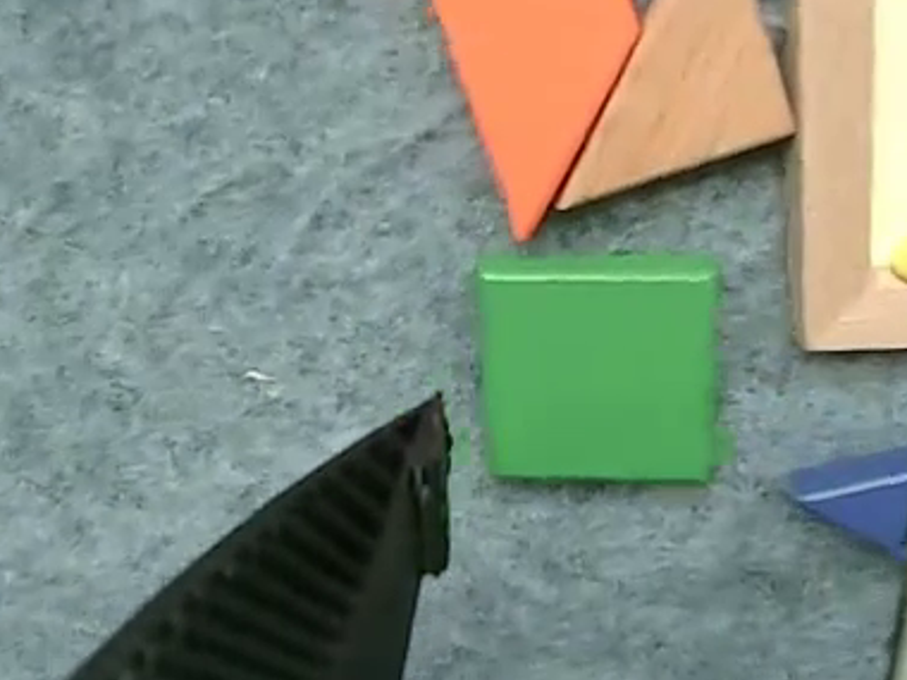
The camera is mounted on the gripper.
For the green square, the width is 3.5 cm.
